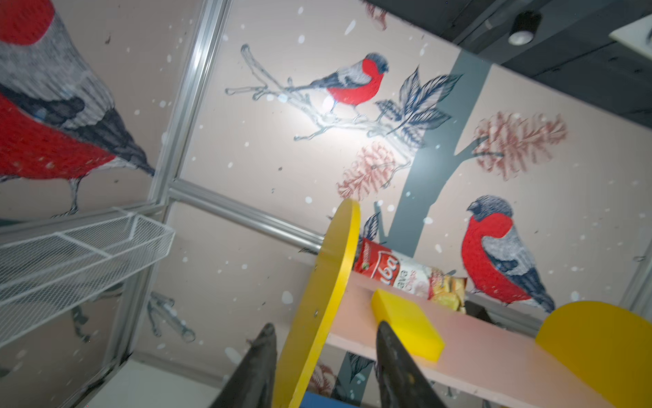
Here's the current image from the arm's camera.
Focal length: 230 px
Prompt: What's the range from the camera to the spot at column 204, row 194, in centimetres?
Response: about 53.2 cm

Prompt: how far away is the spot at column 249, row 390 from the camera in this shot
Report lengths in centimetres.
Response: about 6.4 cm

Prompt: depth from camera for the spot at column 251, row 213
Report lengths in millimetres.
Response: about 541 mm

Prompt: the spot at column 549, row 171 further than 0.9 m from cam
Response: nope

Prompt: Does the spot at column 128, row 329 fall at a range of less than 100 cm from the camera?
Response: yep

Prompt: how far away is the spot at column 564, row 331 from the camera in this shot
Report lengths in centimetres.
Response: about 46.3 cm

